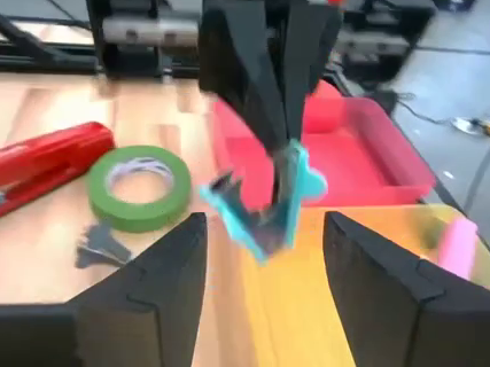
Operator: Do you know how wide the green tape roll at (x=138, y=218) is?
Robot: 0.115 m
Operator: At what distance from the camera does the red stapler at (x=18, y=172) appear?
Robot: 0.399 m
Operator: What is the distance between the camera and the green tape roll at (x=138, y=218)?
Robot: 0.400 m
